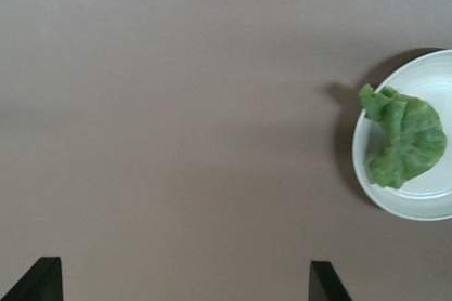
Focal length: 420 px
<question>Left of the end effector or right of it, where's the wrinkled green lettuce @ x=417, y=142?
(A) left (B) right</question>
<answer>B</answer>
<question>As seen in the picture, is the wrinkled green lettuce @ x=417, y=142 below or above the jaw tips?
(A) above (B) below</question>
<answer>A</answer>
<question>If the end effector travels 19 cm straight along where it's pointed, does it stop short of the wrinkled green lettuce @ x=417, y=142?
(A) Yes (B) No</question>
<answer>A</answer>
